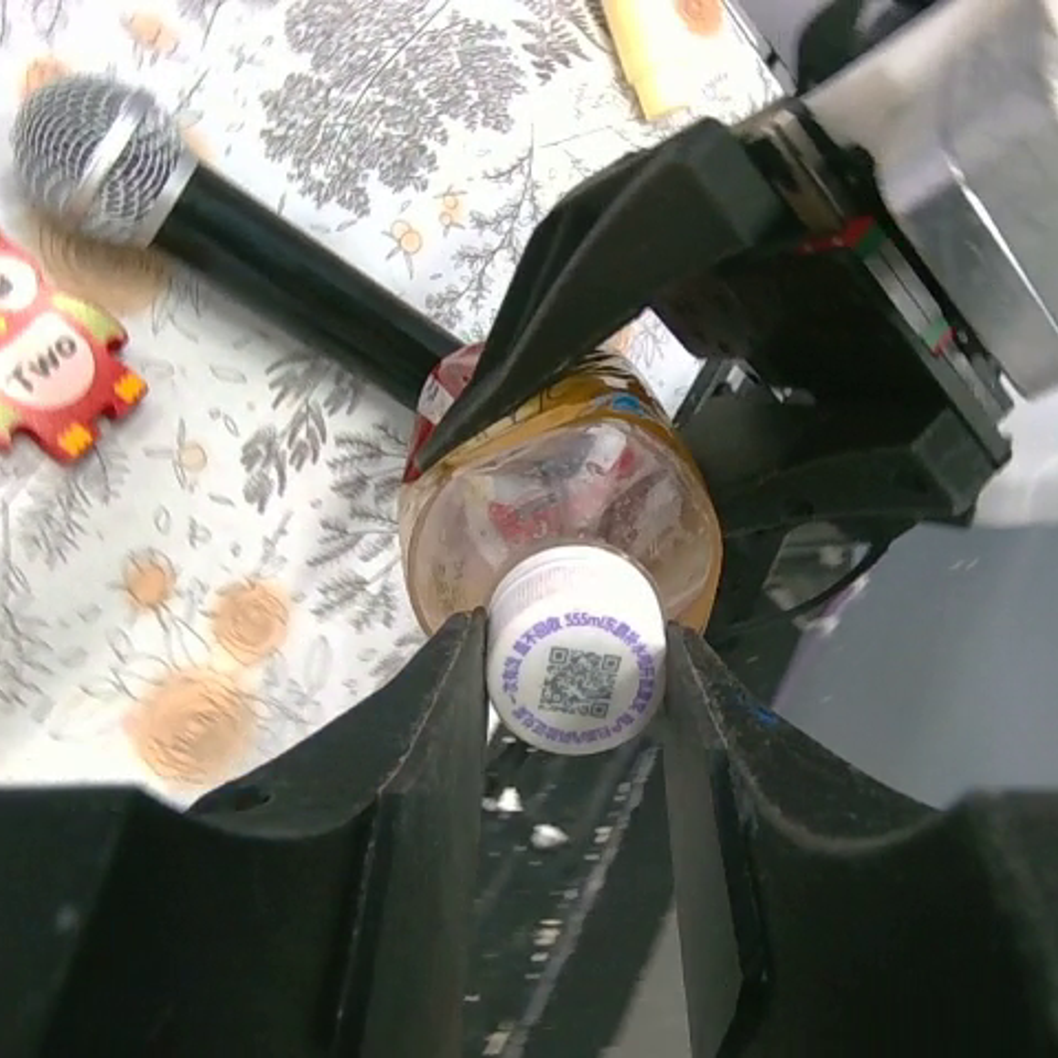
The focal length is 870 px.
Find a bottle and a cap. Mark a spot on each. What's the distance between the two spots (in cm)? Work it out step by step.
Bottle: pixel (567, 523), depth ≈ 16.6 cm
Cap: pixel (576, 627), depth ≈ 13.5 cm
Gap in the image plane ≈ 1.7 cm
Depth gap = 16.6 - 13.5 = 3.1 cm
Distance = sqrt(gap in the image plane^2 + depth gap^2) = sqrt(1.7^2 + 3.1^2) = 3.5 cm
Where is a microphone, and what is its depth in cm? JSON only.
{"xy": [106, 166], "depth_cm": 26.3}
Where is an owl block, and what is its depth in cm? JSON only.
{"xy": [23, 351], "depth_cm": 27.1}
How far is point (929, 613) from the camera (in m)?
0.592
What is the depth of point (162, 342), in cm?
31.2
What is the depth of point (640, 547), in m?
0.169
